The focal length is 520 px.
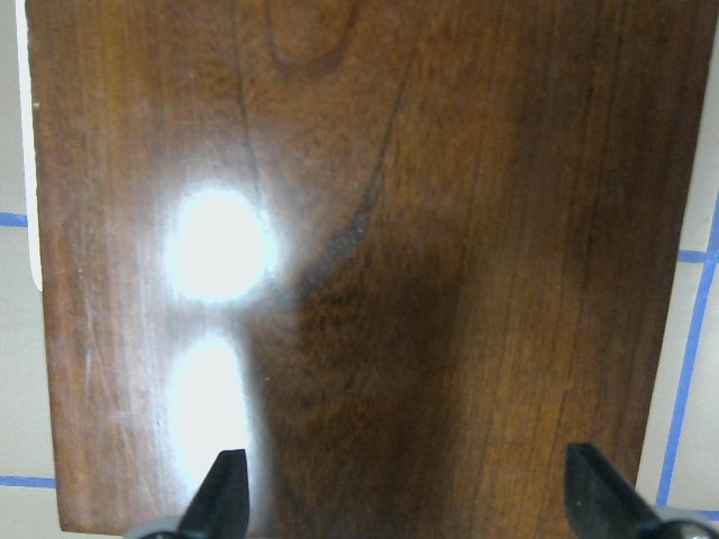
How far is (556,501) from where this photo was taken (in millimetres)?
234

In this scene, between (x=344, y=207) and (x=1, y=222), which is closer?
(x=344, y=207)

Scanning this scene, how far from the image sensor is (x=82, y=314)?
21.3 cm

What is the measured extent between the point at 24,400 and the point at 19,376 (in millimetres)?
22

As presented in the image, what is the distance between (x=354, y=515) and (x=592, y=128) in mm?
192

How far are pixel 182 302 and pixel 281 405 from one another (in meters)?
0.06

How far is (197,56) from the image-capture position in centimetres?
19.4

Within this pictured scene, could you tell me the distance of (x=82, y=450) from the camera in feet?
0.74

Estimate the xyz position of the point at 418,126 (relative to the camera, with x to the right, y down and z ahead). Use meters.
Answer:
(0.021, -0.056, 0.200)

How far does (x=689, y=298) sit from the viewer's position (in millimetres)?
434

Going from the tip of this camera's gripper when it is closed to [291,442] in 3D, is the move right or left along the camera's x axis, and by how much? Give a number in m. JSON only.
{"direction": "left", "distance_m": 0.043}

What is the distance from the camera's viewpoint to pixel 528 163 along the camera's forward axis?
20.3 cm

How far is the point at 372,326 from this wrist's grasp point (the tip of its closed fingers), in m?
0.07

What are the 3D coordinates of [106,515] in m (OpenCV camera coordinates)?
(-0.115, 0.110, 0.233)

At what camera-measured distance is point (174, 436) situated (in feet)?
0.74

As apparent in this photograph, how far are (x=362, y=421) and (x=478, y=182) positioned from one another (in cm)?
11.1

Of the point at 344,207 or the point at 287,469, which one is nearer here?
the point at 344,207

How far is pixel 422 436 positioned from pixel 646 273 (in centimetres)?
11.5

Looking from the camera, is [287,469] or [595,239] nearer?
[595,239]

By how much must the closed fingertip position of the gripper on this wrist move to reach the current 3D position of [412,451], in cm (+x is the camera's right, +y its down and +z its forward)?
(1.0, 2.2, 6.8)

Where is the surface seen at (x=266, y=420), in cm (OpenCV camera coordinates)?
(-4.1, 6.4, 22.4)

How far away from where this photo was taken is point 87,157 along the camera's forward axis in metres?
0.20

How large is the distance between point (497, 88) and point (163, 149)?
130mm

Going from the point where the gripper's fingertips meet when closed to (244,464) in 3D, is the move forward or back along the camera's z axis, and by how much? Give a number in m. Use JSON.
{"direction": "back", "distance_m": 0.019}

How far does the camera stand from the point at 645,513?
0.11 metres
